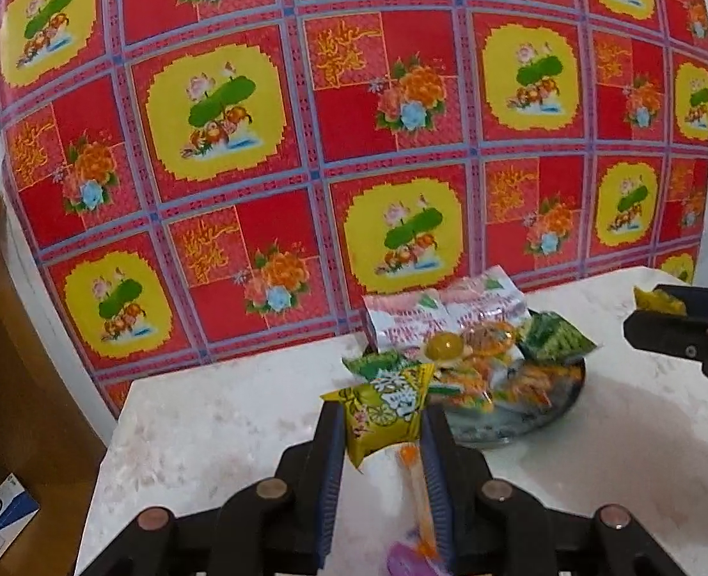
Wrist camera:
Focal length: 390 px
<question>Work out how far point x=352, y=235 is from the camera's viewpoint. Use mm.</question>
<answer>about 355 mm</answer>
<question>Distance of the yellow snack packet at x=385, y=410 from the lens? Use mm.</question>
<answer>about 115 mm</answer>
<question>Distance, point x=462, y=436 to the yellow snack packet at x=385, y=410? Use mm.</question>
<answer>about 137 mm</answer>
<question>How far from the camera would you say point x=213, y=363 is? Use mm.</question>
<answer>about 364 mm</answer>
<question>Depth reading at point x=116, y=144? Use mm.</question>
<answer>about 275 mm</answer>
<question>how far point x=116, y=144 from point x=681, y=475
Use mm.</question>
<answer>about 490 mm</answer>
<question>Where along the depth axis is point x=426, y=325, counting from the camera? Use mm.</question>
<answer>about 306 mm</answer>
